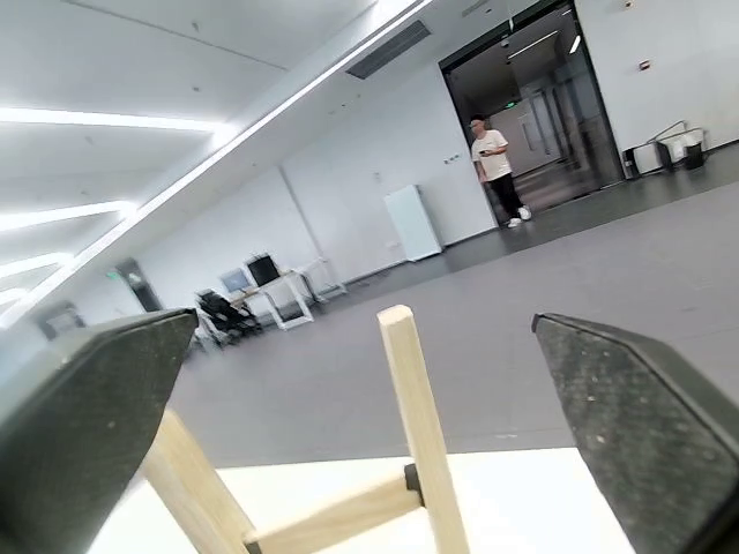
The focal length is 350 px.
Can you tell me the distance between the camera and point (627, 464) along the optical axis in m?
0.063

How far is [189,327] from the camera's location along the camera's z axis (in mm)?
92

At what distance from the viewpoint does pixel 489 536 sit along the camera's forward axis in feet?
0.960

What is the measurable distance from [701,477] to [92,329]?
0.100 m

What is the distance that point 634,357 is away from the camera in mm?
62

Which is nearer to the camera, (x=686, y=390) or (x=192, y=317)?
(x=686, y=390)

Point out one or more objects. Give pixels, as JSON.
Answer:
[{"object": "upright leg", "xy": [425, 440]}]

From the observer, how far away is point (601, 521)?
0.265m

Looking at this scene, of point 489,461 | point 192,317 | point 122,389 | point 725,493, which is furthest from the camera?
point 489,461

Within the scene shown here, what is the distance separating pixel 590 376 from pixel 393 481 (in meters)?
0.144

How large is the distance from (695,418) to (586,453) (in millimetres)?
31

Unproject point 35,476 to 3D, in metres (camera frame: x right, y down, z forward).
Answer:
(-0.047, 0.025, 0.048)

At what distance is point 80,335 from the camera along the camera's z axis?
62 mm

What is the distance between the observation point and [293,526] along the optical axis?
0.598ft

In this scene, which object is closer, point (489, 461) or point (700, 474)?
point (700, 474)

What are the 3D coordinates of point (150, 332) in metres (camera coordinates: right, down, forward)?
(-0.047, 0.008, 0.076)

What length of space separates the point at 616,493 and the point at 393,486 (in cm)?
14.0

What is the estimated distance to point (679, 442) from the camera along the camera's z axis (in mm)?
52
